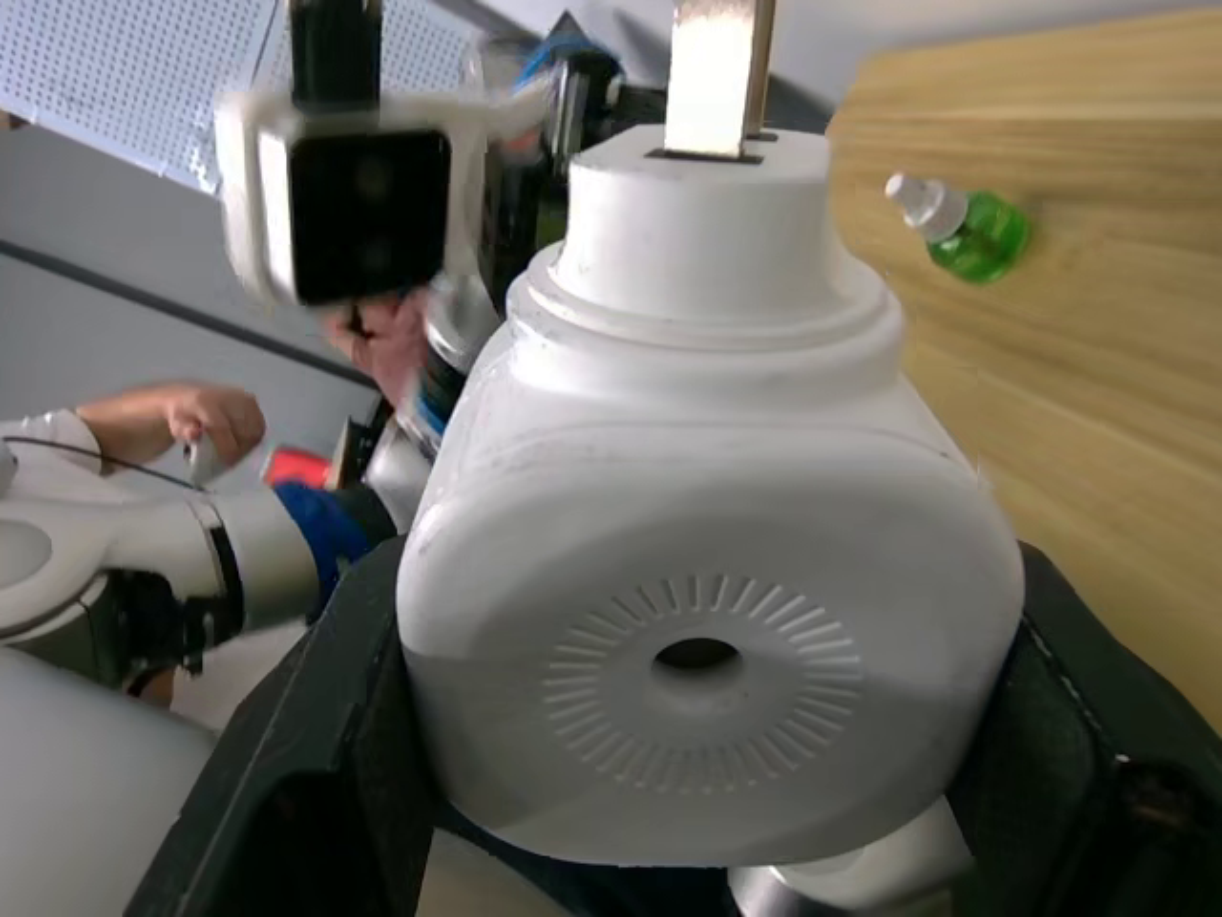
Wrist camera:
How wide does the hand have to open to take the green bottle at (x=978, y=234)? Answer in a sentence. The width across the green bottle at (x=978, y=234) works out to 3.6cm.
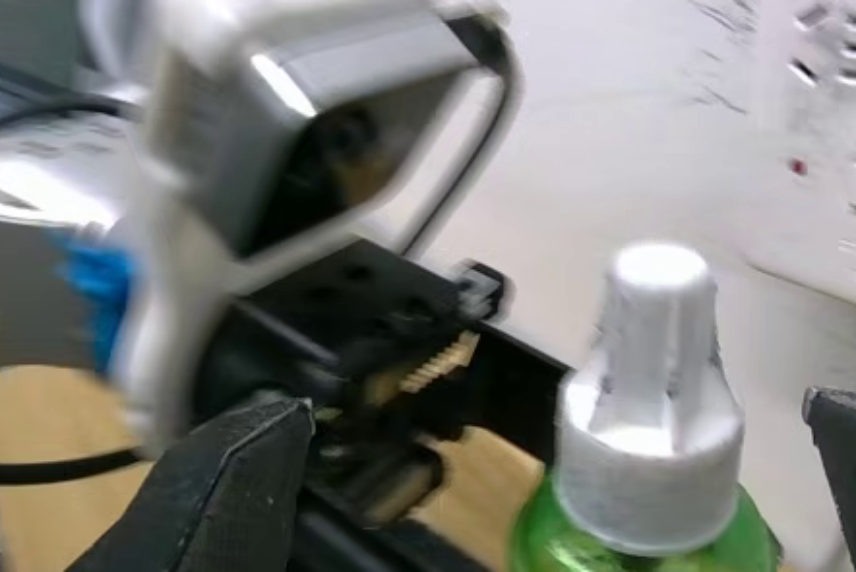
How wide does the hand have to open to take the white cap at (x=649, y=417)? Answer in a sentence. The width across the white cap at (x=649, y=417) works out to 2.5cm.
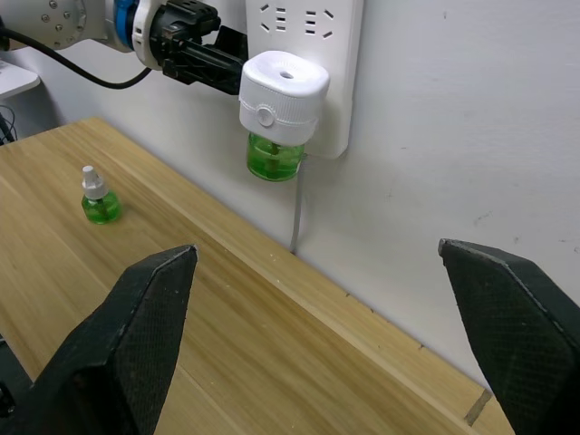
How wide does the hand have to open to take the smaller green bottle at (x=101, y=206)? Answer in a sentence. The width across the smaller green bottle at (x=101, y=206) works out to 3.6cm.
